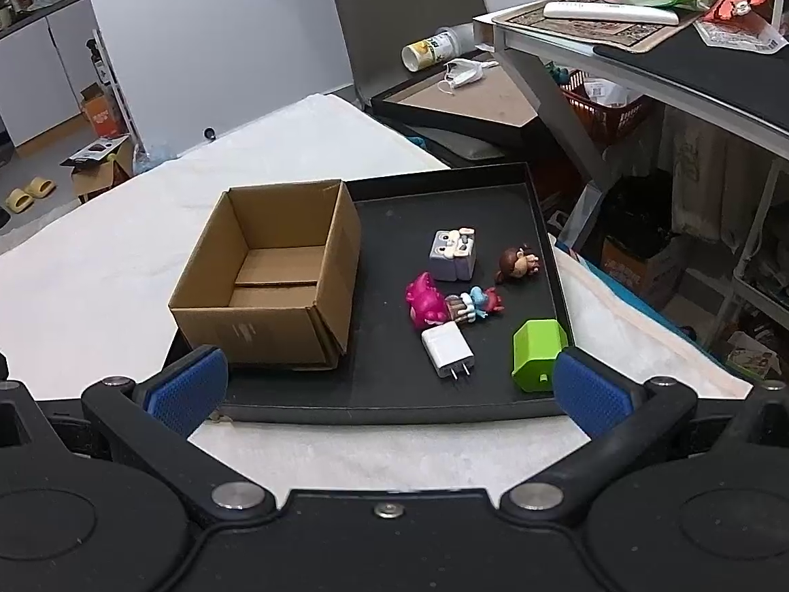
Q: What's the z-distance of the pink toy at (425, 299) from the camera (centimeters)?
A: 49.1 centimeters
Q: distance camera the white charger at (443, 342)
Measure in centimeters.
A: 46.6 centimeters
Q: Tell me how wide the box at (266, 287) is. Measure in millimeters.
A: 176 millimeters
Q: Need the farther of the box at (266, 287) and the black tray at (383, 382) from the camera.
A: the box
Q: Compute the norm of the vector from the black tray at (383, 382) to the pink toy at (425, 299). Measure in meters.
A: 0.090 meters
